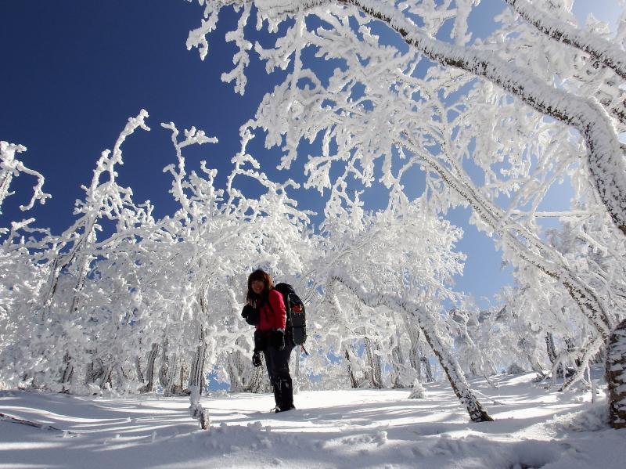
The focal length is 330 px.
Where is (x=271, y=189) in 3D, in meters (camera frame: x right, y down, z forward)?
(-0.88, -0.94, 7.05)

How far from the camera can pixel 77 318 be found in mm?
4824

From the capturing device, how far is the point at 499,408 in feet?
14.6

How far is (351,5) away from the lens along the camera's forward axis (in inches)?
104

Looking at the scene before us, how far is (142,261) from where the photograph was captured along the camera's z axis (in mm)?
6875

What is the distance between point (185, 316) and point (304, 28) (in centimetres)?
563

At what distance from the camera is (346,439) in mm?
1826

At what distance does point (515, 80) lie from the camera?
231cm

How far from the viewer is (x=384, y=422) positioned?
320 centimetres

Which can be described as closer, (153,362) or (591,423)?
(591,423)

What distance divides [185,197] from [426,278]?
6457 millimetres

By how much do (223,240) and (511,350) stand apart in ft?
81.5

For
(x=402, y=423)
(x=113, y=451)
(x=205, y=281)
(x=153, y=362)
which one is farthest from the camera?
(x=153, y=362)

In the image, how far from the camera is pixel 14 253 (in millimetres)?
5762

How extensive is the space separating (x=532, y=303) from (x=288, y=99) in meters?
4.33

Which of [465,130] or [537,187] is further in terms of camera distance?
[465,130]

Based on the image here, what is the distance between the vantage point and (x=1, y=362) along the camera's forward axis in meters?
4.31

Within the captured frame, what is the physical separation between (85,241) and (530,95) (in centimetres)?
650

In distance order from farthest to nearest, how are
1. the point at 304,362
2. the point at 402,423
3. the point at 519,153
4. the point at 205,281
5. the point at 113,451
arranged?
the point at 304,362 > the point at 205,281 > the point at 519,153 > the point at 402,423 > the point at 113,451

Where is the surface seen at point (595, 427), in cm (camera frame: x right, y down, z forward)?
(162, 111, 192)

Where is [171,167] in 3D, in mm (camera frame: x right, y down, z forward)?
(-2812, -1340, 6656)

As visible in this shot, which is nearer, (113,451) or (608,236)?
(113,451)

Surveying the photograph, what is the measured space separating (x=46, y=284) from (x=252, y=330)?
3.57m
